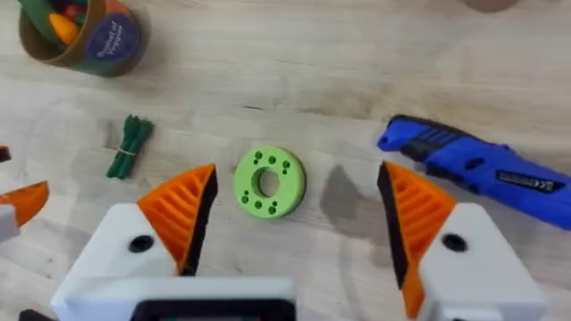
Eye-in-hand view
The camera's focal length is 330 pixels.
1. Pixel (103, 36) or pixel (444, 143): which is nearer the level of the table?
pixel (444, 143)
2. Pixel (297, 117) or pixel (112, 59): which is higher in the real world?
pixel (112, 59)
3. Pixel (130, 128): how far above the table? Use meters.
0.028
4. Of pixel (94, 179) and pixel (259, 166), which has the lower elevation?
pixel (94, 179)
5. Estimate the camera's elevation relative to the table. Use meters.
0.384
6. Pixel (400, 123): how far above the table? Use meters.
0.036
